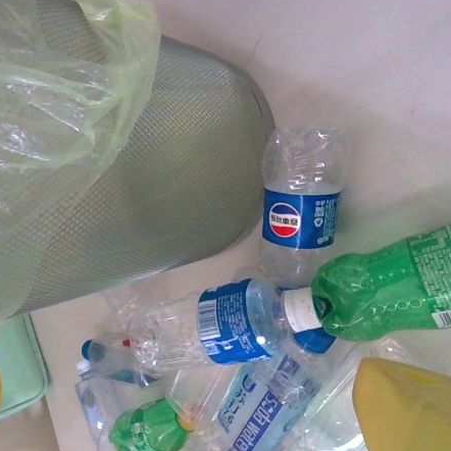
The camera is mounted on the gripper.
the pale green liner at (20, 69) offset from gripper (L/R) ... left by 0.067 metres
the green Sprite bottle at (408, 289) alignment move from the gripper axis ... right by 0.142 metres, down by 0.068 metres
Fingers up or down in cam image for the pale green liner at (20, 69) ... up
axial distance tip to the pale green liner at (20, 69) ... 0.113 metres
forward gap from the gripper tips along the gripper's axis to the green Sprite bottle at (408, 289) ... 0.134 metres
